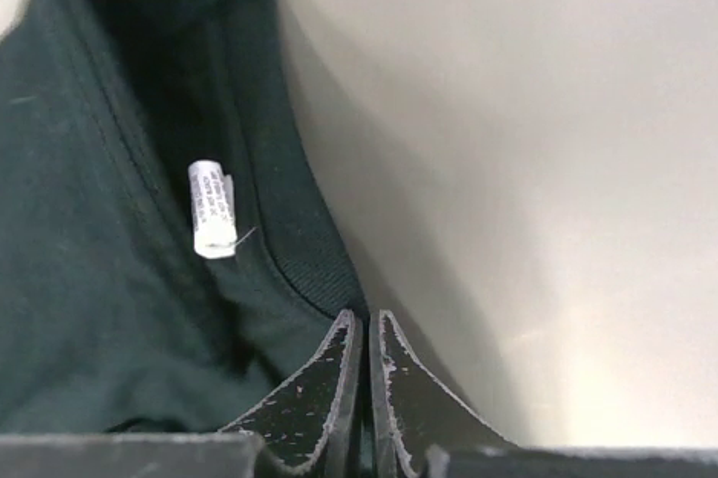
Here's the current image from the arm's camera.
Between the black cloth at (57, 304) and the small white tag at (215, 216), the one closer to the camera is the small white tag.
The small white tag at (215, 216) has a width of 11 mm.
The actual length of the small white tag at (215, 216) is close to 27 mm.
